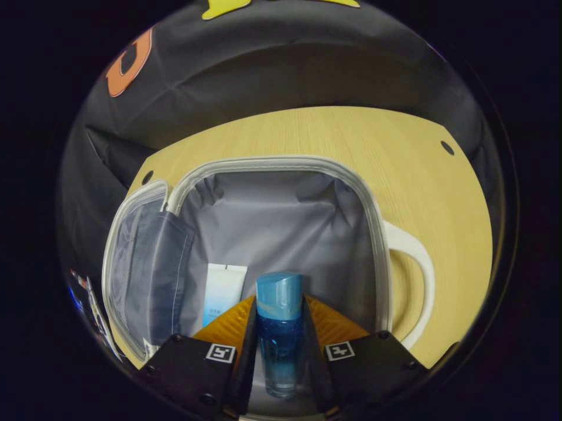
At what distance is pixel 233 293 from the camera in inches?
7.12

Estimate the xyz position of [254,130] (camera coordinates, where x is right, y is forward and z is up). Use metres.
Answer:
(-0.055, 0.385, 0.200)

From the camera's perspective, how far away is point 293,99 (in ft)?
1.414

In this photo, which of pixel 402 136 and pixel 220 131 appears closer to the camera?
pixel 402 136

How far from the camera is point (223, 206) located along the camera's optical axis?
233mm

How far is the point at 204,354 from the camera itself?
0.053m

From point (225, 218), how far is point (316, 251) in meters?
0.117

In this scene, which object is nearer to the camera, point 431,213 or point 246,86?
point 431,213

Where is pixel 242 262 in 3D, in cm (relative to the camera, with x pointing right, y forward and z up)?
(-4.2, 20.1, -6.4)

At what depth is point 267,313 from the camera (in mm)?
112

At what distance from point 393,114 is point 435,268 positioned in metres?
0.408

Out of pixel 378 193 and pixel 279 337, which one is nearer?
pixel 279 337

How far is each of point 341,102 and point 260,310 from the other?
542 mm

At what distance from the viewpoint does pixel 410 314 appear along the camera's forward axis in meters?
0.157

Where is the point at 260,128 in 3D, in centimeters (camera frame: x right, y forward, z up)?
(-4.2, 38.5, 20.6)

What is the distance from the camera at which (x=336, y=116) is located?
14.68 inches

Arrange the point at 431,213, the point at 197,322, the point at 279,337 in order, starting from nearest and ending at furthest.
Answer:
the point at 279,337, the point at 197,322, the point at 431,213

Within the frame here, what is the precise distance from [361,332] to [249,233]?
0.552 ft

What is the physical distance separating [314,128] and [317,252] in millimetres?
288

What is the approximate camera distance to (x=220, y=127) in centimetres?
42.9

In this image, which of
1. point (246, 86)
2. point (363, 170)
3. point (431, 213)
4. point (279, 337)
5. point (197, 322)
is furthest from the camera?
point (246, 86)

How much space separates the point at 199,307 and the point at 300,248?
0.141m

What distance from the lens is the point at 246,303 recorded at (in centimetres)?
12.7
